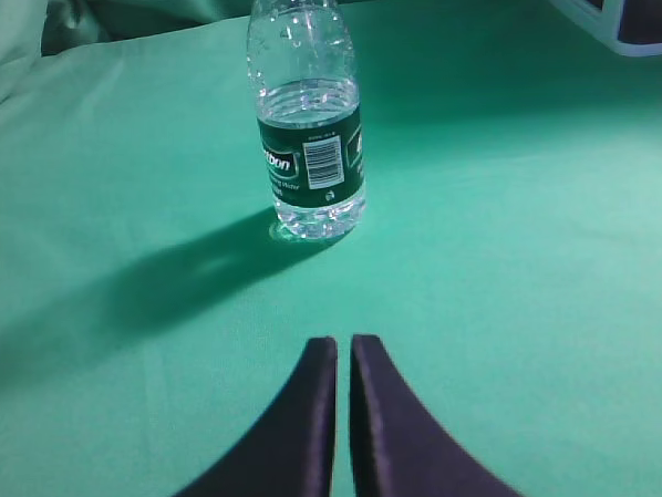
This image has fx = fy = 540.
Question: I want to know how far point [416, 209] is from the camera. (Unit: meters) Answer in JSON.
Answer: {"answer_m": 0.367}

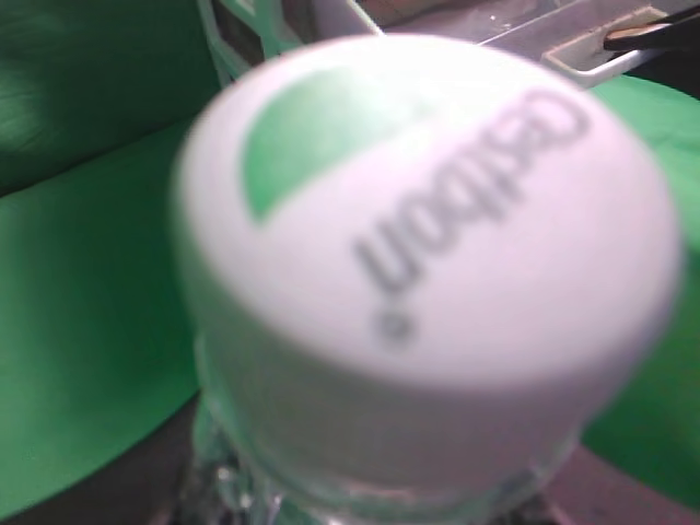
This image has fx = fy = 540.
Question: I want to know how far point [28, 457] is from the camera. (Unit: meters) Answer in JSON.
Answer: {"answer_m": 0.444}

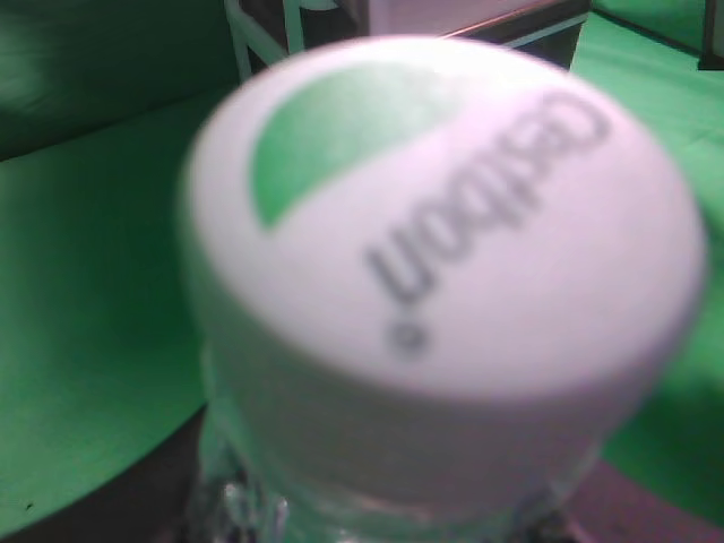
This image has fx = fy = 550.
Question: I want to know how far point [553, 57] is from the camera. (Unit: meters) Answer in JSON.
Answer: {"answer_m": 0.619}

